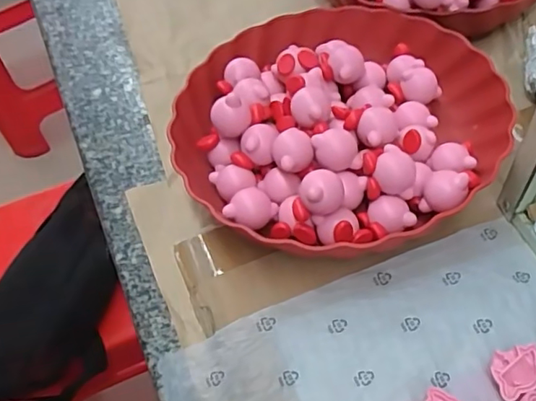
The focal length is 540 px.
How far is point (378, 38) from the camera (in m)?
0.38
